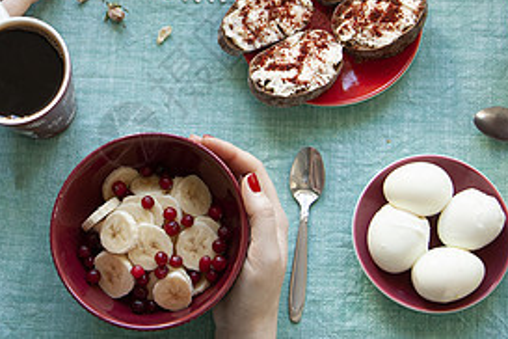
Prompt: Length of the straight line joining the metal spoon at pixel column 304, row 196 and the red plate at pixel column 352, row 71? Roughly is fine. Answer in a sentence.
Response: Measured in 3D, the distance from the metal spoon at pixel column 304, row 196 to the red plate at pixel column 352, row 71 is 11cm.

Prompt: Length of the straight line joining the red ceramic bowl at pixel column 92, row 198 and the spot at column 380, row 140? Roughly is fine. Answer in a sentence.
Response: Measured in 3D, the distance from the red ceramic bowl at pixel column 92, row 198 to the spot at column 380, row 140 is 24cm.

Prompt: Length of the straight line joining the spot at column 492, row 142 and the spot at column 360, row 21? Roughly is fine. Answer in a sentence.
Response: Measured in 3D, the distance from the spot at column 492, row 142 to the spot at column 360, row 21 is 15cm.

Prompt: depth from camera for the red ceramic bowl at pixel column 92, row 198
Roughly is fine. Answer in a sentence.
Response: The red ceramic bowl at pixel column 92, row 198 appears at a camera distance of 94cm.

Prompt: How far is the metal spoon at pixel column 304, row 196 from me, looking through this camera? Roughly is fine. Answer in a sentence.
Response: Measured from the camera, the metal spoon at pixel column 304, row 196 is 97cm away.

